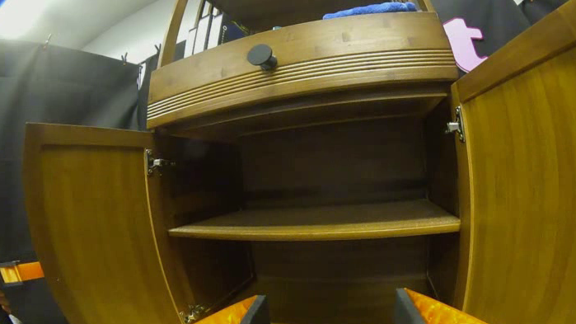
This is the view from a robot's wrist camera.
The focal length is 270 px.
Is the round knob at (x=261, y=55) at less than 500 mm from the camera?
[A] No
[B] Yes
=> B
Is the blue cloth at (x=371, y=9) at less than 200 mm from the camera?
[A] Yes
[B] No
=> B
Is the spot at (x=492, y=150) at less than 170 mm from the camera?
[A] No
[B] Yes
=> A
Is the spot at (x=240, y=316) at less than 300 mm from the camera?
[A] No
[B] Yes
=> B
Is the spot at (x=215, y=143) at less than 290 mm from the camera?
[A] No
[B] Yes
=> A
